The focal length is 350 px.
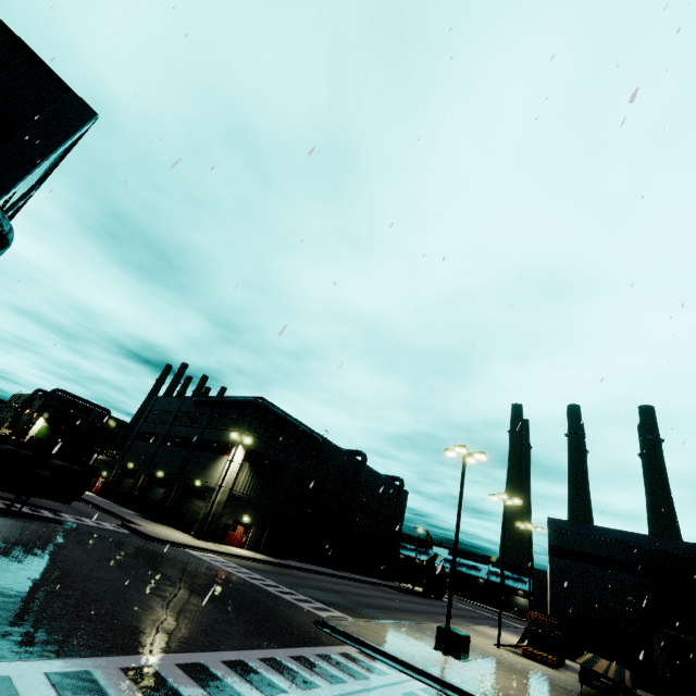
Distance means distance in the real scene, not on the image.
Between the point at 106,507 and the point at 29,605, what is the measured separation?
33.1 m

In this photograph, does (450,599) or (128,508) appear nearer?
(450,599)

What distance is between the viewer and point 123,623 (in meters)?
9.67

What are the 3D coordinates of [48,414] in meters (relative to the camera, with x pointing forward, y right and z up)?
(76.06, -65.49, -14.62)

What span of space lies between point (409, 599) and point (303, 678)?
38.7 meters

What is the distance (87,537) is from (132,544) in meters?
2.96

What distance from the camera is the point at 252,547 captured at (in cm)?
3741

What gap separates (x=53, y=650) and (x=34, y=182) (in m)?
20.8

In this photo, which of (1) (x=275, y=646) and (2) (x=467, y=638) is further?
(2) (x=467, y=638)

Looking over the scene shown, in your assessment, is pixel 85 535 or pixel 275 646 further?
pixel 85 535

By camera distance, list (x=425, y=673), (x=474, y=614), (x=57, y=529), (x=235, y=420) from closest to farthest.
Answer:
(x=425, y=673)
(x=57, y=529)
(x=235, y=420)
(x=474, y=614)

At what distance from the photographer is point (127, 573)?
14836 mm

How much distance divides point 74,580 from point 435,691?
1308 cm

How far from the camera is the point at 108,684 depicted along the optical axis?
670 cm

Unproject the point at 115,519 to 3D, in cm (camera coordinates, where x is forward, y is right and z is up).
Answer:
(3130, -2088, -1540)

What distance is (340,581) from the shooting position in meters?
38.2

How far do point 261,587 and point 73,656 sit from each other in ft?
51.3

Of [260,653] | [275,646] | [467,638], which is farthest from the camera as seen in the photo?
[467,638]

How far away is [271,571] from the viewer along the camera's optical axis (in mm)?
28969

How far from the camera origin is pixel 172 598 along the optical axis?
13297mm

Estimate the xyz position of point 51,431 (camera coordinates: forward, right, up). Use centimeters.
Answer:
(7650, -6514, -1829)

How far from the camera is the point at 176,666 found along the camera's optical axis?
8.23 meters

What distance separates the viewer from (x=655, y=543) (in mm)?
30094
